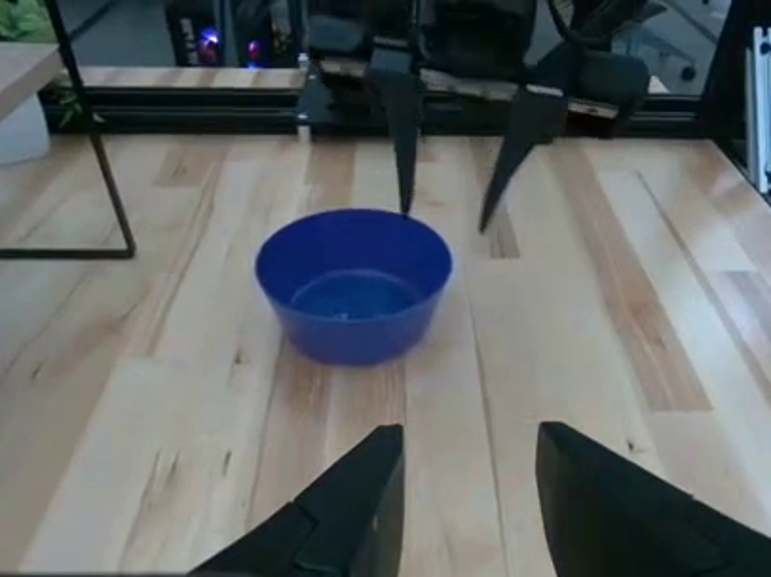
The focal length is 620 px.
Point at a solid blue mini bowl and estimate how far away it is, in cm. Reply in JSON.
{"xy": [354, 264], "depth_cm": 43.6}
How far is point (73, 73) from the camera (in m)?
0.37
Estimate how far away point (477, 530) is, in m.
0.29
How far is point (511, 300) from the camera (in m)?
0.43
